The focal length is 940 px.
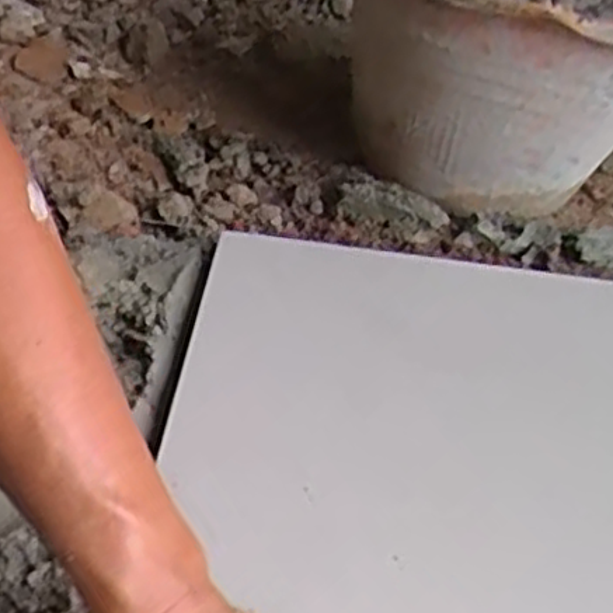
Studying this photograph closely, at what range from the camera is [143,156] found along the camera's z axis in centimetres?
75.4

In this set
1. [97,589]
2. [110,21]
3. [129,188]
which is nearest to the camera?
[97,589]

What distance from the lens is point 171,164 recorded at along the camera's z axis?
29.44 inches

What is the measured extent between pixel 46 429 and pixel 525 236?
46.5 cm

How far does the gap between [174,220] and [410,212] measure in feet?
0.581

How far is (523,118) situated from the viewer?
0.669 m

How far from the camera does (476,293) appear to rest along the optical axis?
0.649 meters

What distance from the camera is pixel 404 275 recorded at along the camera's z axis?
0.666m

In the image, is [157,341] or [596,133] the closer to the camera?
[157,341]

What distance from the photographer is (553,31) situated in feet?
1.980

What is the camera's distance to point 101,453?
358 mm

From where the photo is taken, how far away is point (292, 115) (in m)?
0.809

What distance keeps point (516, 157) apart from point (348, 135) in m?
0.153

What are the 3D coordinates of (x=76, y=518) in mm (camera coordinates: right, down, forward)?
(-85, 78, 348)

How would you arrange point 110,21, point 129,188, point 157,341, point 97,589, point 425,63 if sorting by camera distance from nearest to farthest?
1. point 97,589
2. point 157,341
3. point 425,63
4. point 129,188
5. point 110,21

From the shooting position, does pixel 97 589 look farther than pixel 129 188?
No

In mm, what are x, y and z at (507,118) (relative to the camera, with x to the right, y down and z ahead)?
(143, -134, 675)

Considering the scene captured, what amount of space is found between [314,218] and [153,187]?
128 mm

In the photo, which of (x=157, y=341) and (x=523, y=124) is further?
(x=523, y=124)

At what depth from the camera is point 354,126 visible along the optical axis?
76.9 cm

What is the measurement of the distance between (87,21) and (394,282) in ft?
1.416

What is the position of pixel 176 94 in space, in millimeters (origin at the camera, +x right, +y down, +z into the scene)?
(-115, -186, 826)
